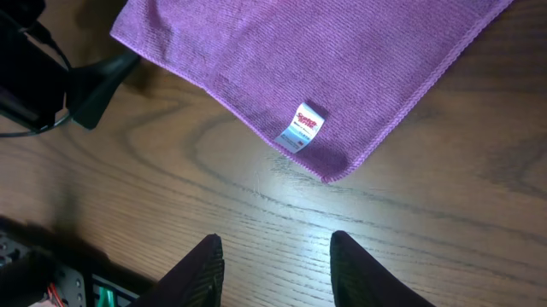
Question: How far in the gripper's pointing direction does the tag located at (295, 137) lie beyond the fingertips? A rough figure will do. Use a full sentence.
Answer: Along the tool axis, the tag located at (295, 137) sits beyond the tool tip by 12 cm.

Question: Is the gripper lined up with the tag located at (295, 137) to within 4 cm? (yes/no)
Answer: yes

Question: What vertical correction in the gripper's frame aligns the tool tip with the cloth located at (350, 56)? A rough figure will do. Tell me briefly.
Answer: The gripper should go 5 cm up.

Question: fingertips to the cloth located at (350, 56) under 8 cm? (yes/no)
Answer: no

